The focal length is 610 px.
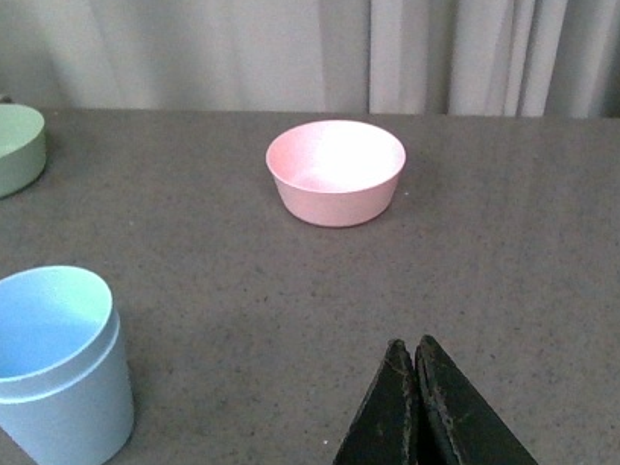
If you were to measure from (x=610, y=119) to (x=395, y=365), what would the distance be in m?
0.691

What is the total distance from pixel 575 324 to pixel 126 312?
1.056 feet

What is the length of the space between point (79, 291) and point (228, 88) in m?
0.425

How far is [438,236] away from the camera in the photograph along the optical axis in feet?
1.656

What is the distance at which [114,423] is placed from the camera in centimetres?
34.2

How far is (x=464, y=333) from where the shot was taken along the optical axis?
1.362ft

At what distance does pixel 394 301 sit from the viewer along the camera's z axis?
17.49 inches

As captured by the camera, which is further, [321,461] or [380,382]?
[321,461]

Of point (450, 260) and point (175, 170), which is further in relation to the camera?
point (175, 170)

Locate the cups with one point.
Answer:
(40,368)

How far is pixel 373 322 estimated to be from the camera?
16.86 inches

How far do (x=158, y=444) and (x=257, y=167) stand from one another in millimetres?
313

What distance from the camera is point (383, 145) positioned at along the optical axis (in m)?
0.555

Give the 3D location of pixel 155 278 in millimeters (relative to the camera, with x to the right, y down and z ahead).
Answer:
(-118, 35, 479)

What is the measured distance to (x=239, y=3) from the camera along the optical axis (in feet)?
2.086

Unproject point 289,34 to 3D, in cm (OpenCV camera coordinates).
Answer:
(-2.1, -21.2, 64.6)

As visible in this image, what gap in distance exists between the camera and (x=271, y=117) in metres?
0.701

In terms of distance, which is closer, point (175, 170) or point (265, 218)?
point (265, 218)
